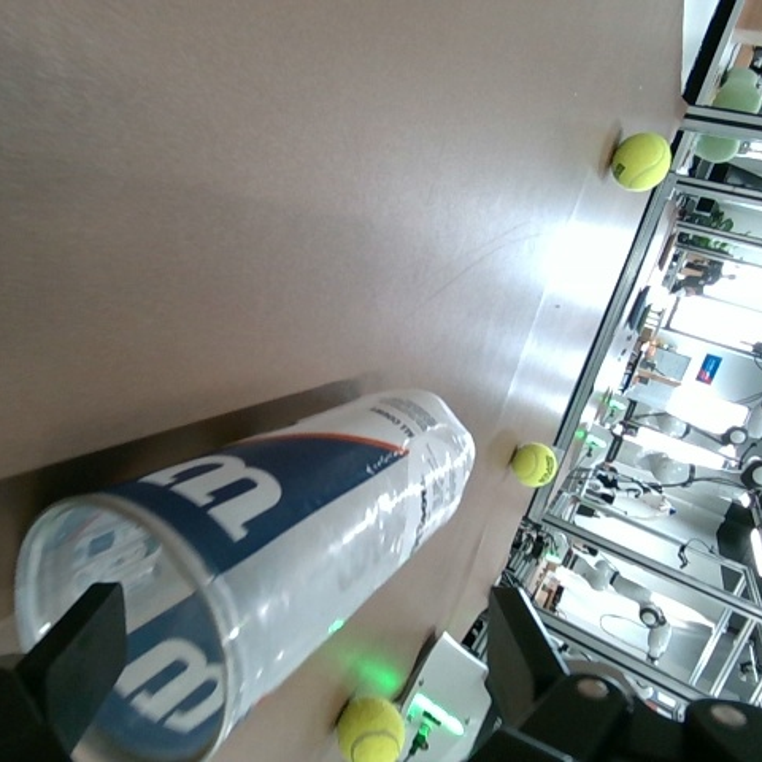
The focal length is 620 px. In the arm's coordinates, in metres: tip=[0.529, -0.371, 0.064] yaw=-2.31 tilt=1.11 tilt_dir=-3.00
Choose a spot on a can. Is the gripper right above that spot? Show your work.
Can: at (246, 548)
Where the gripper would land: (278, 604)
Error right in the image ≈ 0.003 m
Error up in the image ≈ 0.013 m
Image right, in the arm's axes = (cos(yaw), sin(yaw)) = (cos(-2.31), sin(-2.31)) = (-0.674, -0.739)
Image up, in the arm's axes = (-sin(yaw), cos(yaw)) = (0.739, -0.674)
Move = error right * image right + error up * image up = 0.003 * (-0.674, -0.739) + 0.013 * (0.739, -0.674) = (0.008, -0.011) m
Target = tip + move = (0.529, -0.371) + (0.008, -0.011) = (0.537, -0.382) m
Distance to move = sqrt(0.008^2 + (-0.011)^2) = 0.014 m
Lined up (within 0.02 m)? 0.014 < 0.02, so yes
